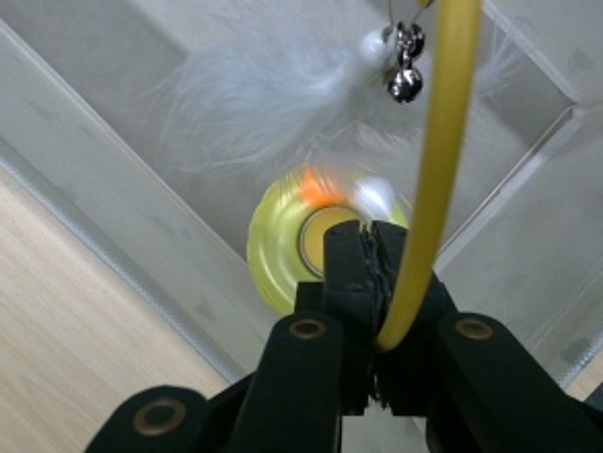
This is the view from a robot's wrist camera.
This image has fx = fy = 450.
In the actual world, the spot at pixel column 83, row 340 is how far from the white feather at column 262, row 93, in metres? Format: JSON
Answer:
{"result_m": 0.238}
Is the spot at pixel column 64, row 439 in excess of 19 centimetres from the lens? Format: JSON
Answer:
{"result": true}
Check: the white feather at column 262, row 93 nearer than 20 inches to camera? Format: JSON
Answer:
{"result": true}
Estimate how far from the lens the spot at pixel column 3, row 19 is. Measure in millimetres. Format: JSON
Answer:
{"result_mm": 349}
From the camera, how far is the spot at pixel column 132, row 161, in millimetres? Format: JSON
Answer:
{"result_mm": 342}
